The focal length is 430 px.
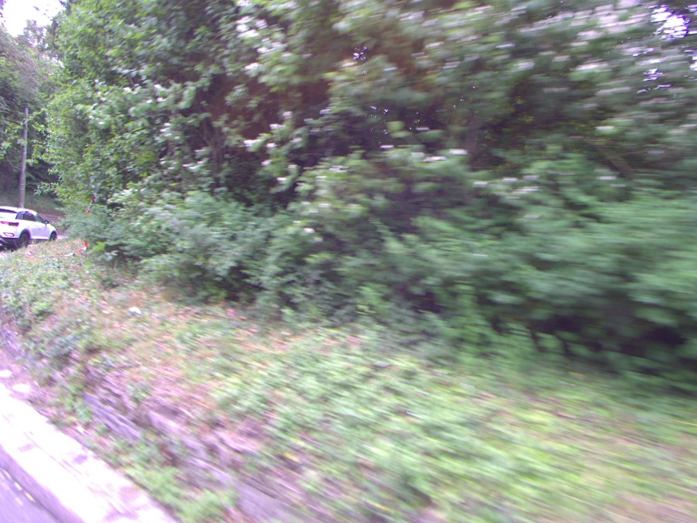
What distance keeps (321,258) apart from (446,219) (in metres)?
1.21

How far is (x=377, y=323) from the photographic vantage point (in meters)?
3.50

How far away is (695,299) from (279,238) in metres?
3.32

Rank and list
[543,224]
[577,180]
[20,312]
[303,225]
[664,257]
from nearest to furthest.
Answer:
[664,257] → [543,224] → [577,180] → [303,225] → [20,312]

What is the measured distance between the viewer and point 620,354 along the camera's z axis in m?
2.67

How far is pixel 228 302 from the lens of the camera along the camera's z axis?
4.52 m

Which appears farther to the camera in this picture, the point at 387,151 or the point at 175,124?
the point at 175,124

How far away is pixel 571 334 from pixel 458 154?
1.46 meters

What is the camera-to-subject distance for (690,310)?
2135 millimetres

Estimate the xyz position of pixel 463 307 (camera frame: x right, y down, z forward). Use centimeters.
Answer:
(82, 31, 301)

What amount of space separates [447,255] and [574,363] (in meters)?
1.10

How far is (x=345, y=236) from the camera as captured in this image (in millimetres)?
3700

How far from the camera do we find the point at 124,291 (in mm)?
5160

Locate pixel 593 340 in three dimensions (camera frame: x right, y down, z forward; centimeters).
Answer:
(152, 47, 257)

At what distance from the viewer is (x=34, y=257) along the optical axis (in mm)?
7734

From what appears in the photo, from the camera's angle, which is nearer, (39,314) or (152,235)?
(39,314)

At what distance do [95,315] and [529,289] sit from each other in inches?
154

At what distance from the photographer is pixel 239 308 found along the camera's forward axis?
4383 millimetres

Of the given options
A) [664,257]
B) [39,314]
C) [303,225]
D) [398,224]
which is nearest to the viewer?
[664,257]

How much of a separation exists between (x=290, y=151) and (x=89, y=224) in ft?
11.3

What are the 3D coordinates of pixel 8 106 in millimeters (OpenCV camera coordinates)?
(-25712, -11314, 34267)

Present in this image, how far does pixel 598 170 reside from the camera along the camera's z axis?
10.3 ft

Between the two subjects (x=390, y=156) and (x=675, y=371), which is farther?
(x=390, y=156)
